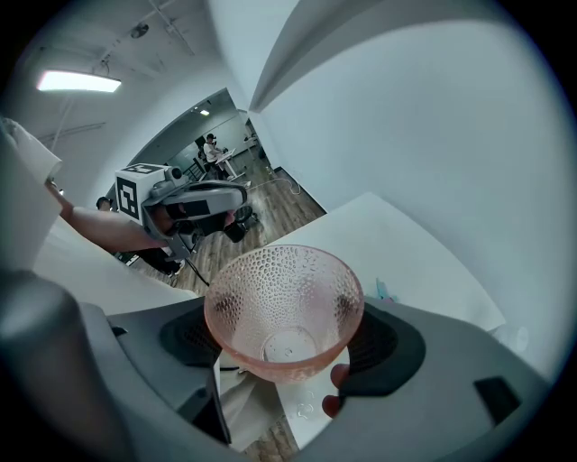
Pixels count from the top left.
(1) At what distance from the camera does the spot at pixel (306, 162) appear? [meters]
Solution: 1.333 meters
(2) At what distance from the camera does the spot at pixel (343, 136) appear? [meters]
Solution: 0.593 meters
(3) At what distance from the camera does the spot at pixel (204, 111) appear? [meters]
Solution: 3.142 meters
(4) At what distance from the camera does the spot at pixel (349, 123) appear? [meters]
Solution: 0.494 meters
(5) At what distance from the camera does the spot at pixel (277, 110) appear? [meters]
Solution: 1.292 meters
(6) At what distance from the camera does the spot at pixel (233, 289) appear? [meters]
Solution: 0.076 meters
